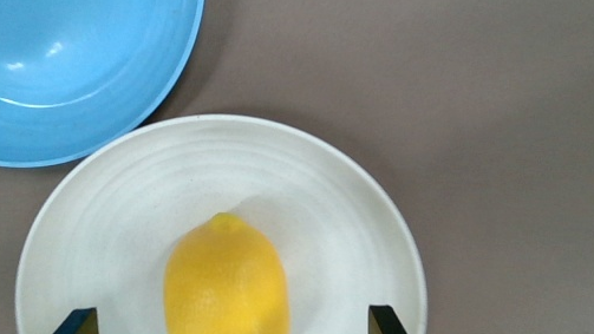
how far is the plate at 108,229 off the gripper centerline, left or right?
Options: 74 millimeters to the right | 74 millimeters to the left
74 millimeters to the left
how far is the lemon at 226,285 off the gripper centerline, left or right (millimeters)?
6 millimeters to the left
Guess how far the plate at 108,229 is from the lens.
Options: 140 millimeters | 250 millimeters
250 millimeters
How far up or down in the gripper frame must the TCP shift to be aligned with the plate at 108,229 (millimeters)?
5 millimeters up
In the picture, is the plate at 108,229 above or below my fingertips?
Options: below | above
above
